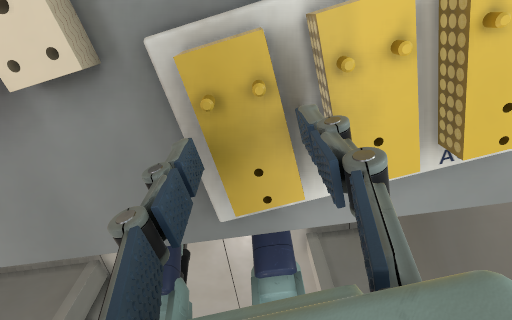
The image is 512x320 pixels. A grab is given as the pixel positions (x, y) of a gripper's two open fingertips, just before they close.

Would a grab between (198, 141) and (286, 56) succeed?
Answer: Yes

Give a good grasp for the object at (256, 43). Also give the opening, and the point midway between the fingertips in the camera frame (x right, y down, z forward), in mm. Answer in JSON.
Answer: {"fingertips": [[197, 139], [298, 111]], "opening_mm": 77, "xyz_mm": [-6, -25, 212]}

